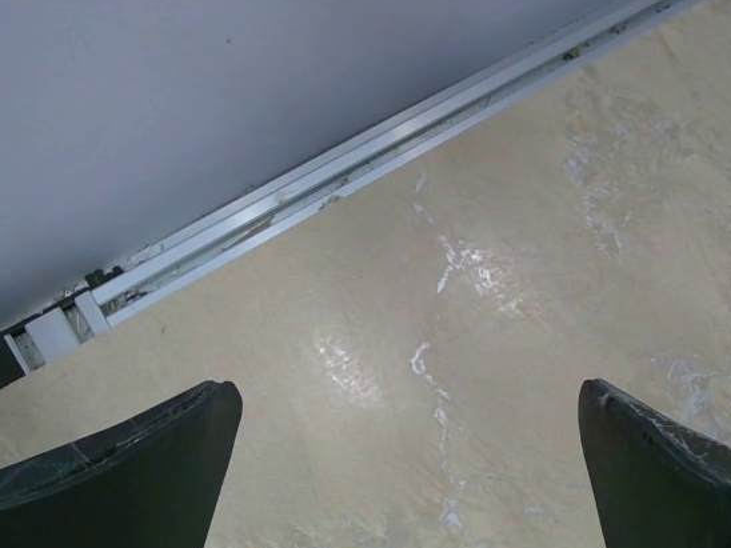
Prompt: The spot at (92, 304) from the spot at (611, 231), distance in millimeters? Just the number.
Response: 319

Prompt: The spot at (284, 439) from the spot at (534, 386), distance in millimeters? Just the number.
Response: 145

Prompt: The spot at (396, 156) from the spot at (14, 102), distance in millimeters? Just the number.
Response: 215

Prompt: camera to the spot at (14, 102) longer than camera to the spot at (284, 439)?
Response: no

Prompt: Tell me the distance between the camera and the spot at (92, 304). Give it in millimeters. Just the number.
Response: 357

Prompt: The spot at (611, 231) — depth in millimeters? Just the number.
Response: 351

